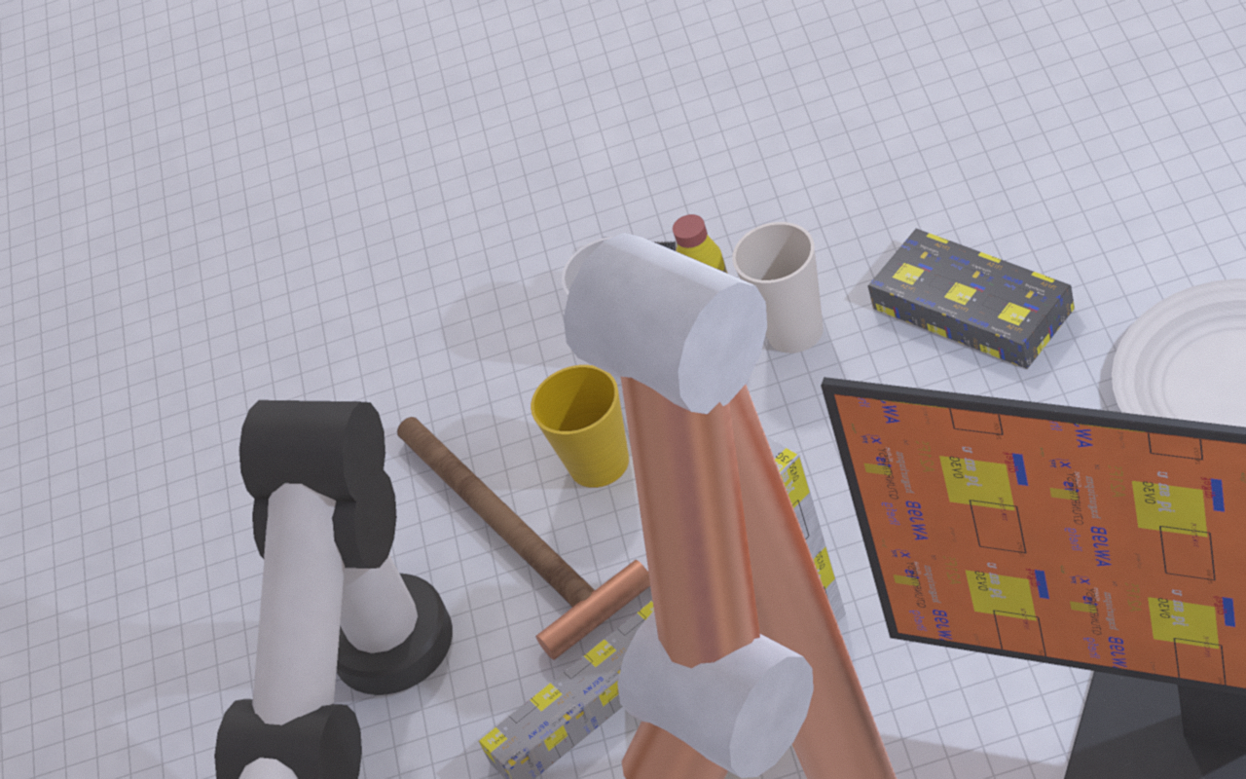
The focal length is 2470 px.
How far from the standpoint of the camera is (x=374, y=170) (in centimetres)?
260.0

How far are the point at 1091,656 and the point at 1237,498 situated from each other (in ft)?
0.828

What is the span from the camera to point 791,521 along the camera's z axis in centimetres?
145.0

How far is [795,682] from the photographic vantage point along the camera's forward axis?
135.7 centimetres

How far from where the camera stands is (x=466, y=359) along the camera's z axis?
7.831 feet

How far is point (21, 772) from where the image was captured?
7.169 feet

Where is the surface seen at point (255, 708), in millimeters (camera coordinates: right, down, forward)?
(-298, 258, 1998)

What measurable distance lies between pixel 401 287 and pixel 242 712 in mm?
603

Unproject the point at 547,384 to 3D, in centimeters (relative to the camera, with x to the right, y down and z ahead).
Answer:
(-6.8, -0.5, 221.7)

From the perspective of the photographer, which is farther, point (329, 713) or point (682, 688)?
point (329, 713)

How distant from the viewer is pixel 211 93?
275.1cm

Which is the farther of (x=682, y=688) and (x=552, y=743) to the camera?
(x=552, y=743)

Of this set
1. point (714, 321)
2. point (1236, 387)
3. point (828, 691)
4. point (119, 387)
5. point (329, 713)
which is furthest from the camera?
point (119, 387)

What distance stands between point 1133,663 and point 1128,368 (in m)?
0.390

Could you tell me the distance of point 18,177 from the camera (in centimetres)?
273.6

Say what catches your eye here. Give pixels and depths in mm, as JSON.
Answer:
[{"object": "cup", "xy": [784, 282], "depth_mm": 2206}, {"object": "box", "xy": [971, 297], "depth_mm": 2238}]

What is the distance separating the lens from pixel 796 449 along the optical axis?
2.215 metres

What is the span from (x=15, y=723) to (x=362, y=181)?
69.5 centimetres
